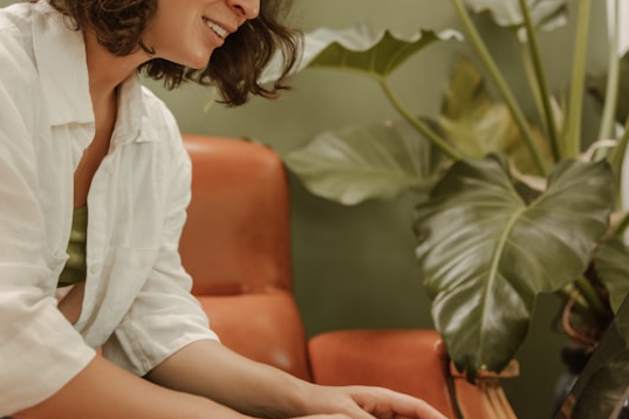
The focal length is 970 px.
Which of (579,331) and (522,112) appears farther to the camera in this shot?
(522,112)

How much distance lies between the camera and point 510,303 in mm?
1537

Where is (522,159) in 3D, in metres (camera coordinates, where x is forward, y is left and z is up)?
(2.34, -0.50, 0.12)

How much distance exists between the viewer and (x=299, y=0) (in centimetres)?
228

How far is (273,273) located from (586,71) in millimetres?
1157

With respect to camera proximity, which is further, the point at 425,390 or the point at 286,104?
the point at 286,104

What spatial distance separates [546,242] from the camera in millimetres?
1594

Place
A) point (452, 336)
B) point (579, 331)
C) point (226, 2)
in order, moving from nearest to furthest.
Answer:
1. point (226, 2)
2. point (452, 336)
3. point (579, 331)

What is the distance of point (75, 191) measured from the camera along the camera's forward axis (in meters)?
1.25

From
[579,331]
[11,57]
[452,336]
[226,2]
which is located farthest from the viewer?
[579,331]

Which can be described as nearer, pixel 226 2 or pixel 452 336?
pixel 226 2

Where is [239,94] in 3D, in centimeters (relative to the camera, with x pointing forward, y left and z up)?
(153, 12, 18)

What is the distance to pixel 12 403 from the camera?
0.83 meters

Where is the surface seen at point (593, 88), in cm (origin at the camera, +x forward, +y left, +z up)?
(242, -69, 30)

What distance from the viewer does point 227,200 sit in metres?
1.85

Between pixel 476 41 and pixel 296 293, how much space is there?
2.29 ft

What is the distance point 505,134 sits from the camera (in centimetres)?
233

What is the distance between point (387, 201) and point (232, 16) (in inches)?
44.9

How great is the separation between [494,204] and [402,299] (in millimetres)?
672

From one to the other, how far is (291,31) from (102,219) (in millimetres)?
511

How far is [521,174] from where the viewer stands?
2.06 meters

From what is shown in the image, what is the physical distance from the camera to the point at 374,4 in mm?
2377

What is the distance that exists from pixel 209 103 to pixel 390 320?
2.33ft
